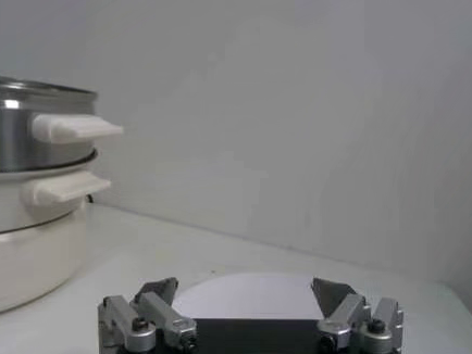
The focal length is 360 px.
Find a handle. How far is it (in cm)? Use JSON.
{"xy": [57, 128], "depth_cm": 31.1}
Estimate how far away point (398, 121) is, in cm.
53.6
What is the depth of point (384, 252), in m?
0.592
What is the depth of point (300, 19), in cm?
54.1
